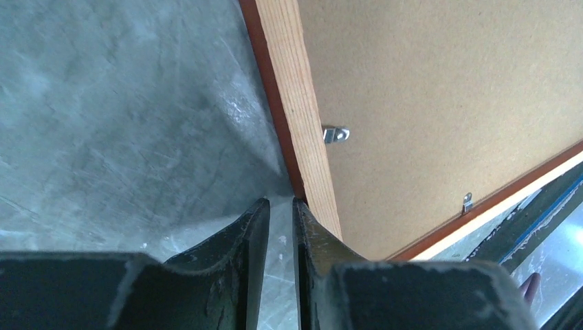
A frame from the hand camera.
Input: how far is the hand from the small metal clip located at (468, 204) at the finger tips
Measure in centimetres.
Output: 18.4
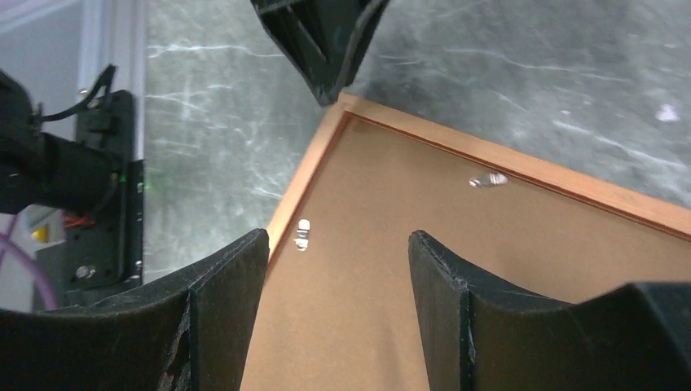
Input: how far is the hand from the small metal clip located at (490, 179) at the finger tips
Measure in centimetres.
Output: 14.5
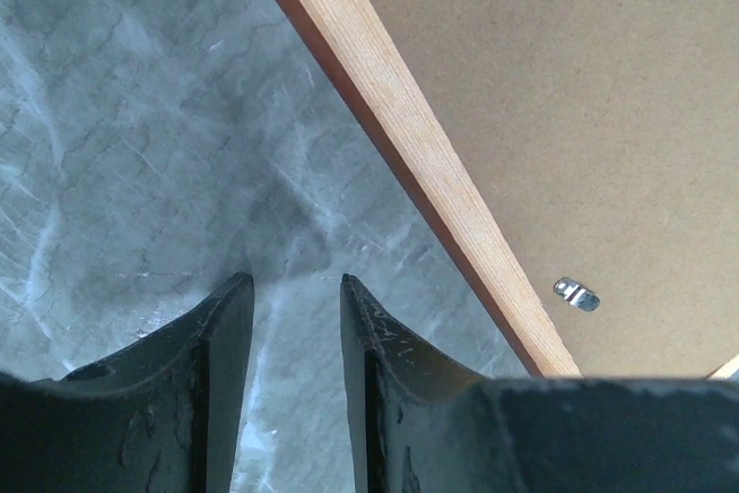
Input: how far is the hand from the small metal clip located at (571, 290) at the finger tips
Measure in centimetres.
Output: 11.6
